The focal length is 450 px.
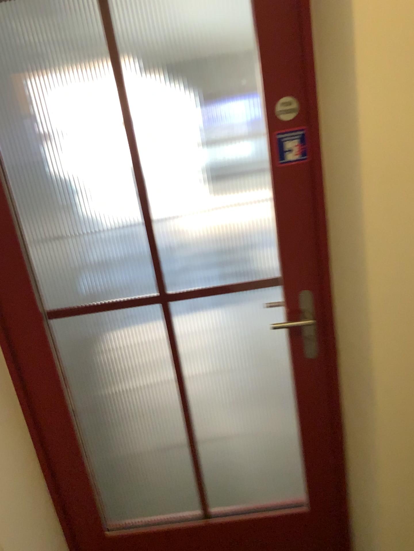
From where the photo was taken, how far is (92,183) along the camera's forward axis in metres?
1.34

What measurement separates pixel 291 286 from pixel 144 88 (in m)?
0.71

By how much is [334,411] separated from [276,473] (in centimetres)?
83

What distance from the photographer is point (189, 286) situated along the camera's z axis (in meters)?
1.45

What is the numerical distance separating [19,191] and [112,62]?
1.48 feet

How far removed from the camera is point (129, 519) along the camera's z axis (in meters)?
1.98

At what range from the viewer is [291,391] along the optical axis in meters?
2.62

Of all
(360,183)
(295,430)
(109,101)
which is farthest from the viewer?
(295,430)

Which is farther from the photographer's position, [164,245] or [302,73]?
[164,245]

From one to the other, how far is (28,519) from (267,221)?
3.85ft

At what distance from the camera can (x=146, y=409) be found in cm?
273

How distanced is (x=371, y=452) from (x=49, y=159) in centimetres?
119

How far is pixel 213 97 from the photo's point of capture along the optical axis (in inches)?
49.5

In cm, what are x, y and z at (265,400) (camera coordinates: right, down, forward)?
(34, 76, 273)

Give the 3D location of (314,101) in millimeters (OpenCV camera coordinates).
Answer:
(282, -456, 1199)

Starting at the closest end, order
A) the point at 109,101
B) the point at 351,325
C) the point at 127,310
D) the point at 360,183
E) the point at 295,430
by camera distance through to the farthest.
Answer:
1. the point at 360,183
2. the point at 351,325
3. the point at 109,101
4. the point at 127,310
5. the point at 295,430

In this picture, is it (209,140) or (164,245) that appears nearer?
(209,140)

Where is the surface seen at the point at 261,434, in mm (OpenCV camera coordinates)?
(283, 859, 2422)

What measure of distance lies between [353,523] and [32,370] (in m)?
1.17

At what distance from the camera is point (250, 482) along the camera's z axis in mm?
2139

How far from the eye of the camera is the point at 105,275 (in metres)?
1.45

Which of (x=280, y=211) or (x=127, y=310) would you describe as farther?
(x=127, y=310)

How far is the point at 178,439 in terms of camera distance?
2.51 m
